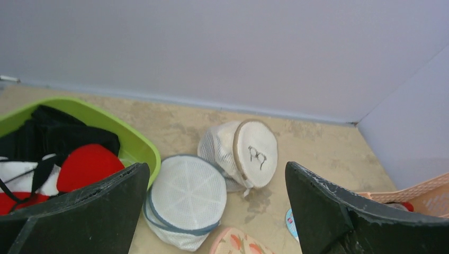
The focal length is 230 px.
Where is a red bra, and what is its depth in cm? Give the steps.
Position in the image: (87, 164)
Edges: (57, 179), (111, 153)
Apparent span = sqrt((111 - 57)^2 + (179 - 153)^2) = 60 px
Actual span: about 9.9 cm
Depth = focal length * actual span / apparent span = 230 * 9.9 / 60 = 38.0 cm
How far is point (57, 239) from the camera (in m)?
0.069
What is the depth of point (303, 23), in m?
0.551
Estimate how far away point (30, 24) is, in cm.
45.2
